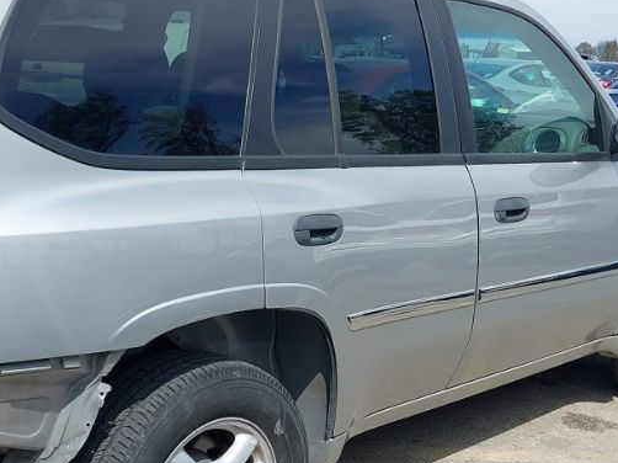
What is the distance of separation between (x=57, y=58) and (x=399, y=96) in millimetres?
1379

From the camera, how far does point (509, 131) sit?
4186 millimetres

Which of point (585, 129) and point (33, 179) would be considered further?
point (585, 129)

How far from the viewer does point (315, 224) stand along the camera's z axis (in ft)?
10.5

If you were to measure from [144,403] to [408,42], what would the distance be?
167 centimetres

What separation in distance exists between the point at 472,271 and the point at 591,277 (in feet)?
2.92

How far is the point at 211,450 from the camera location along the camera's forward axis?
10.5 ft

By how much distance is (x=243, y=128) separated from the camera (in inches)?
124

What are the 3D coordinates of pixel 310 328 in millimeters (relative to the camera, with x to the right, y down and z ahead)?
(5, 301, 3372)

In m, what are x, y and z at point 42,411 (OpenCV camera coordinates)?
(-0.67, 0.45, 2.65)

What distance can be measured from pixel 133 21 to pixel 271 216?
0.66m

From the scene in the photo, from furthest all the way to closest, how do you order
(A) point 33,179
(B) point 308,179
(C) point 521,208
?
(C) point 521,208 > (B) point 308,179 > (A) point 33,179

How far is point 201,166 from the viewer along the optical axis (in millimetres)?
2986

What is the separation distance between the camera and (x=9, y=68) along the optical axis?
259 centimetres

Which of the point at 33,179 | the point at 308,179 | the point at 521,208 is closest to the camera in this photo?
the point at 33,179

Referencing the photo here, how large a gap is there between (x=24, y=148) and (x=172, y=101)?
1.76ft

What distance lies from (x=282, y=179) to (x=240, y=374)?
0.59m

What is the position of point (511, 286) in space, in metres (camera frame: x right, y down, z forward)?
(0.74, 0.20, 4.06)

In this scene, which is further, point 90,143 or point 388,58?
point 388,58

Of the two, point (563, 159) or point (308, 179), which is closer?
point (308, 179)

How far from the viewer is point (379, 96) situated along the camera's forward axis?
3.64 m

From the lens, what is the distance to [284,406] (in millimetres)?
3200

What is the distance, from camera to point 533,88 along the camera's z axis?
4450mm
